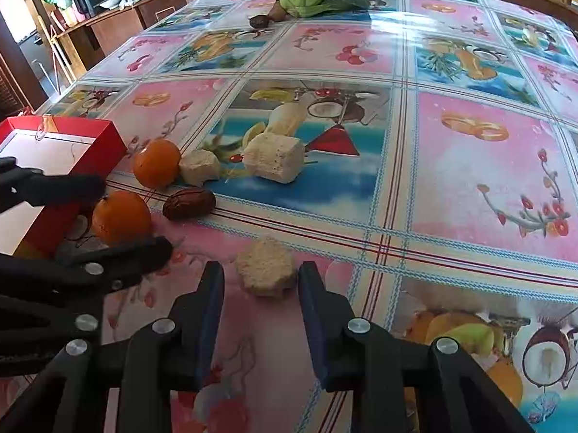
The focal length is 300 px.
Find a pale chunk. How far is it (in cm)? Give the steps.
Location: (267, 266)
Edge pixels: (235, 267), (295, 267)
Size in pixels = 295 − 235 = 60 px
Real size ≈ 2.5 cm
Distance from the camera = focal length × real size / size in pixels = 300 × 2.5 / 60 = 12.5 cm
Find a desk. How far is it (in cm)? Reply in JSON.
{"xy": [482, 180], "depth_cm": 13.7}
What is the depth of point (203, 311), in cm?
8.6
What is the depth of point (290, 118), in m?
0.207
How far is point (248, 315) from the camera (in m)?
0.122
